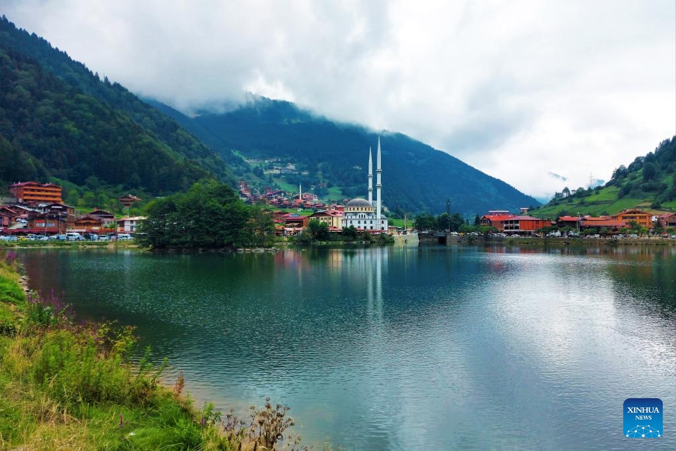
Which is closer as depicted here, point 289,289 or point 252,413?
point 252,413

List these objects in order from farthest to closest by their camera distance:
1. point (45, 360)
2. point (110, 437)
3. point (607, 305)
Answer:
point (607, 305) > point (45, 360) > point (110, 437)

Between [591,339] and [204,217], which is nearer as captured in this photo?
[591,339]

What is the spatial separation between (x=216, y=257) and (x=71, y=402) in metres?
60.0

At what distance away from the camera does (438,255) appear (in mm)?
73875

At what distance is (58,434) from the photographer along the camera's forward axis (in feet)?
24.0

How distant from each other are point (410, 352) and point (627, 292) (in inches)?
902

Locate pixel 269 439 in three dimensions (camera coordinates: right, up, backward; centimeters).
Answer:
(-131, -409, -893)

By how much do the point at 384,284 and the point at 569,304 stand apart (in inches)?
553

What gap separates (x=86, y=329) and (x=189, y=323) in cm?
637

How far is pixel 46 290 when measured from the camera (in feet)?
96.1

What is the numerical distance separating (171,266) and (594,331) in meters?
42.5

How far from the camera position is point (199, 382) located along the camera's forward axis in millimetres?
14008

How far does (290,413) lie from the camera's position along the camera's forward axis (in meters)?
12.2

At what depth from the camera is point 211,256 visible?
6906 centimetres

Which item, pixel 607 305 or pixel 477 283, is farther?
pixel 477 283

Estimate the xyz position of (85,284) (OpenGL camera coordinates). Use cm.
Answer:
(-1849, -430, -3422)

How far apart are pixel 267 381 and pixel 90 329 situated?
6159 millimetres

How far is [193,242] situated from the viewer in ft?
260

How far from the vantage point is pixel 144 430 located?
27.4 feet

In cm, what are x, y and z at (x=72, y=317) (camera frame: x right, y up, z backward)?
(-996, -344, -1752)

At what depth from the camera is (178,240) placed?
258 ft

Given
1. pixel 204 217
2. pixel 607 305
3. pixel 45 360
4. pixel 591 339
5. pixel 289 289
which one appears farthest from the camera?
pixel 204 217
